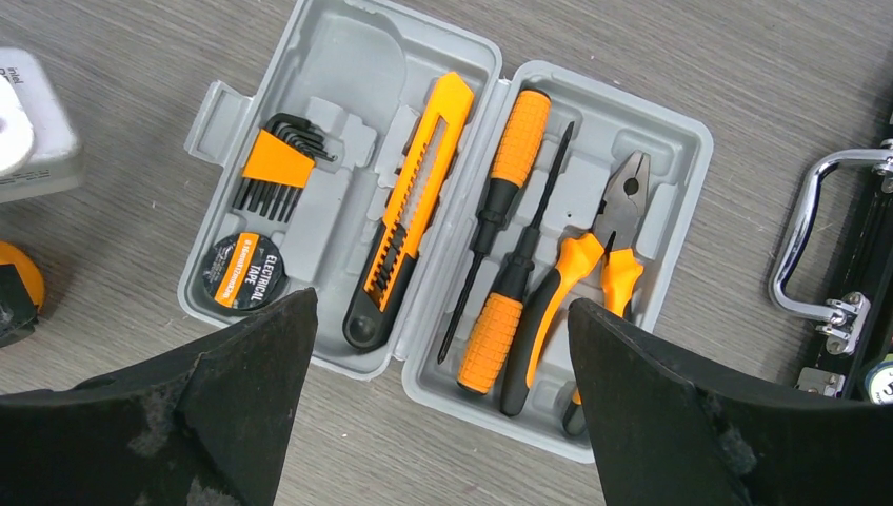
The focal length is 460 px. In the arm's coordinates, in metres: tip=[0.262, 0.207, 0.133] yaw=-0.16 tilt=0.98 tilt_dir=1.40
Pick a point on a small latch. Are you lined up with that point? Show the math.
Small latch: pixel (819, 382)
Where the gripper would land, going straight down: (441, 303)
Offset right in the image ≈ 0.206 m
Offset up in the image ≈ -0.043 m
Image right, in the arm's axes = (cos(yaw), sin(yaw)) = (cos(-0.16), sin(-0.16)) = (0.987, -0.159)
Image up, in the arm's axes = (-sin(yaw), cos(yaw)) = (0.159, 0.987)
Move = offset right * image right + offset up * image up = 0.206 * (0.987, -0.159) + (-0.043) * (0.159, 0.987) = (0.196, -0.075) m
Target = tip + move = (0.262, 0.207) + (0.196, -0.075) = (0.458, 0.132) m
Distance to move = sqrt(0.196^2 + (-0.075)^2) = 0.210 m
Lined up (within 0.02 m)? 0.210 >= 0.02, so no
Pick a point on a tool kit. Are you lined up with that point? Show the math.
Tool kit: pixel (488, 194)
Where the gripper would land, going straight down: (441, 303)
Offset right in the image ≈ 0.026 m
Offset up in the image ≈ 0.061 m
Image right, in the arm's axes = (cos(yaw), sin(yaw)) = (cos(-0.16), sin(-0.16)) = (0.987, -0.159)
Image up, in the arm's axes = (-sin(yaw), cos(yaw)) = (0.159, 0.987)
Move = offset right * image right + offset up * image up = 0.026 * (0.987, -0.159) + 0.061 * (0.159, 0.987) = (0.035, 0.056) m
Target = tip + move = (0.262, 0.207) + (0.035, 0.056) = (0.297, 0.263) m
Distance to move = sqrt(0.035^2 + 0.056^2) = 0.066 m
Lined up (within 0.02 m)? 0.066 >= 0.02, so no
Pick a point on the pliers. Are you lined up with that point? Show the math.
Pliers: pixel (609, 237)
Where the gripper would land, going straight down: (441, 303)
Offset right in the image ≈ 0.093 m
Offset up in the image ≈ 0.036 m
Image right, in the arm's axes = (cos(yaw), sin(yaw)) = (cos(-0.16), sin(-0.16)) = (0.987, -0.159)
Image up, in the arm's axes = (-sin(yaw), cos(yaw)) = (0.159, 0.987)
Move = offset right * image right + offset up * image up = 0.093 * (0.987, -0.159) + 0.036 * (0.159, 0.987) = (0.098, 0.021) m
Target = tip + move = (0.262, 0.207) + (0.098, 0.021) = (0.360, 0.228) m
Distance to move = sqrt(0.098^2 + 0.021^2) = 0.100 m
Lined up (within 0.02 m)? 0.100 >= 0.02, so no
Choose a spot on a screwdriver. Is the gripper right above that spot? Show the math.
Screwdriver: pixel (526, 129)
Where the gripper would land, going straight down: (441, 303)
Offset right in the image ≈ 0.046 m
Offset up in the image ≈ 0.096 m
Image right, in the arm's axes = (cos(yaw), sin(yaw)) = (cos(-0.16), sin(-0.16)) = (0.987, -0.159)
Image up, in the arm's axes = (-sin(yaw), cos(yaw)) = (0.159, 0.987)
Move = offset right * image right + offset up * image up = 0.046 * (0.987, -0.159) + 0.096 * (0.159, 0.987) = (0.061, 0.087) m
Target = tip + move = (0.262, 0.207) + (0.061, 0.087) = (0.323, 0.294) m
Distance to move = sqrt(0.061^2 + 0.087^2) = 0.106 m
Lined up (within 0.02 m)? 0.106 >= 0.02, so no
